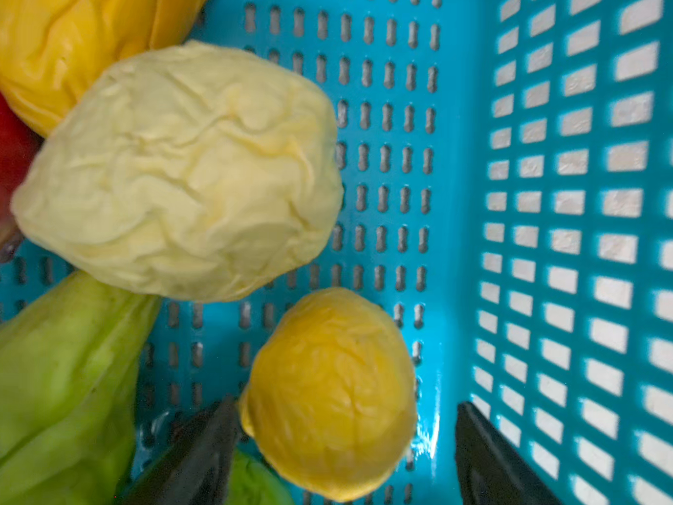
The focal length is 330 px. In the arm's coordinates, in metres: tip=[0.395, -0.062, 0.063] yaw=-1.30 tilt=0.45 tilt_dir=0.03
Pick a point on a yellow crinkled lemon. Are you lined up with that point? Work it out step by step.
Yellow crinkled lemon: at (71, 10)
Going straight down, the gripper lands at: (341, 423)
Gap right in the image ≈ -0.067 m
Gap up in the image ≈ 0.104 m
Image right, in the arm's axes = (cos(yaw), sin(yaw)) = (cos(-1.30), sin(-1.30)) = (0.267, -0.964)
Image up, in the arm's axes = (-sin(yaw), cos(yaw)) = (0.964, 0.267)
Move = gap right × image right + gap up × image up = -0.067 × (0.267, -0.964) + 0.104 × (0.964, 0.267) = (0.082, 0.092) m
Goal = tip + move = (0.395, -0.062) + (0.082, 0.092) = (0.477, 0.030) m
Length of the move = √(0.082² + 0.092²) = 0.123 m
Lined up (within 0.02 m)? 0.123 ≥ 0.02, so no
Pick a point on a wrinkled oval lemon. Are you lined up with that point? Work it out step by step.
Wrinkled oval lemon: at (328, 413)
Going straight down, the gripper lands at: (341, 423)
Gap right in the image ≈ -0.005 m
Gap up in the image ≈ 0.010 m
Image right, in the arm's axes = (cos(yaw), sin(yaw)) = (cos(-1.30), sin(-1.30)) = (0.267, -0.964)
Image up, in the arm's axes = (-sin(yaw), cos(yaw)) = (0.964, 0.267)
Move = gap right × image right + gap up × image up = -0.005 × (0.267, -0.964) + 0.010 × (0.964, 0.267) = (0.008, 0.007) m
Goal = tip + move = (0.395, -0.062) + (0.008, 0.007) = (0.403, -0.055) m
Length of the move = √(0.008² + 0.007²) = 0.011 m
Lined up (within 0.02 m)? 0.011 < 0.02, so yes
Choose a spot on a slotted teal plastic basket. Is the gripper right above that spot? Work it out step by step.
Slotted teal plastic basket: at (582, 230)
Going straight down, the gripper lands at: (341, 423)
Gap right in the image ≈ 0.075 m
Gap up in the image ≈ 0.052 m
Image right, in the arm's axes = (cos(yaw), sin(yaw)) = (cos(-1.30), sin(-1.30)) = (0.267, -0.964)
Image up, in the arm's axes = (-sin(yaw), cos(yaw)) = (0.964, 0.267)
Move = gap right × image right + gap up × image up = 0.075 × (0.267, -0.964) + 0.052 × (0.964, 0.267) = (0.070, -0.058) m
Goal = tip + move = (0.395, -0.062) + (0.070, -0.058) = (0.465, -0.120) m
Length of the move = √(0.070² + (-0.058)²) = 0.091 m
Lined up (within 0.02 m)? 0.091 ≥ 0.02, so no
